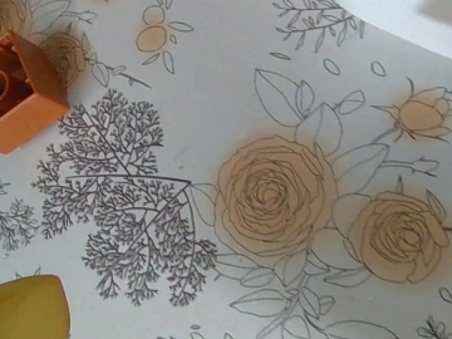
[request] Seen from the camera, to align the gripper with the brown lego at (9, 93), should I move the gripper right or left?
[reply] left
[request] Taking max over x of the image's centre point and the brown lego at (9, 93), which would be picked, the centre or the object?
[reply] the centre
